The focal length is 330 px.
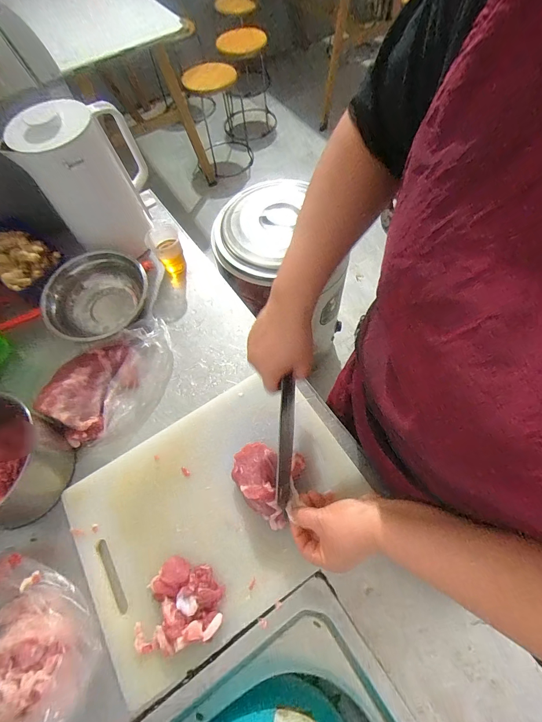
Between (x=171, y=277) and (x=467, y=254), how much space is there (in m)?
0.598

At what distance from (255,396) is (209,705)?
1.253ft

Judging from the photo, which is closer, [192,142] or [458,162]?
[458,162]

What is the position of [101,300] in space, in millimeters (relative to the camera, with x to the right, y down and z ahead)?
(-328, -117, 642)

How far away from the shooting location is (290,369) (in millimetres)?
399

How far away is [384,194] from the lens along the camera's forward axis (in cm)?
36.1

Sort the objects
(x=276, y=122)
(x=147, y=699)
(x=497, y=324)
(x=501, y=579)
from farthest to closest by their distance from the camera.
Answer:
(x=276, y=122) → (x=147, y=699) → (x=501, y=579) → (x=497, y=324)

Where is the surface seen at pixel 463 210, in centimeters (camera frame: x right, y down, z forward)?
(10.1, -7.9, 17.4)

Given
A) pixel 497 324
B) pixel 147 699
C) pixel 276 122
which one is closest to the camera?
pixel 497 324

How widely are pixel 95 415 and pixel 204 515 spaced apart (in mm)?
242

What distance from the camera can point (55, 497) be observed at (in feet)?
1.603

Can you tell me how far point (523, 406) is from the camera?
0.496 feet

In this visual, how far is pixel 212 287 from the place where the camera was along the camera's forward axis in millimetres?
653

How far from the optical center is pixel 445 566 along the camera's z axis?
0.291 meters

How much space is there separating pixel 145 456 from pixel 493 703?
1.683 ft

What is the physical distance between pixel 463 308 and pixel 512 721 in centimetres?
48.2

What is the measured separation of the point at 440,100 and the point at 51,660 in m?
0.650

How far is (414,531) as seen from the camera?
12.38 inches

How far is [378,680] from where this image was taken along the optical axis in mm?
380

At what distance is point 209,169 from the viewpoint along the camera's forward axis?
2.107 m

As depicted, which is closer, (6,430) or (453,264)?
(453,264)

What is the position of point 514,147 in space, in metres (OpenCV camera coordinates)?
(0.115, -0.101, 0.157)
